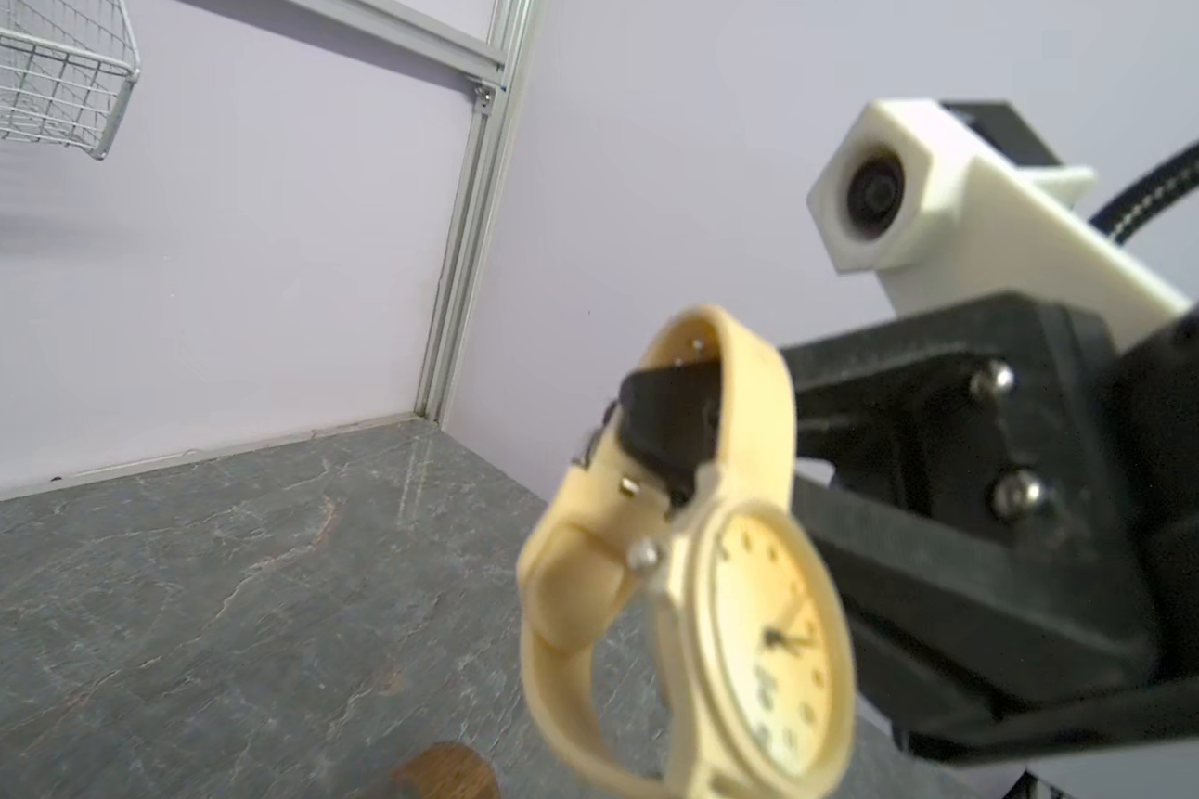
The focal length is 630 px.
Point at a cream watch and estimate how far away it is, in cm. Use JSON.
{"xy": [727, 566], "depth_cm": 7.5}
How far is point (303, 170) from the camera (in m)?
0.596
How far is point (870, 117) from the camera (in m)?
0.139
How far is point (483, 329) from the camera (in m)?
0.795
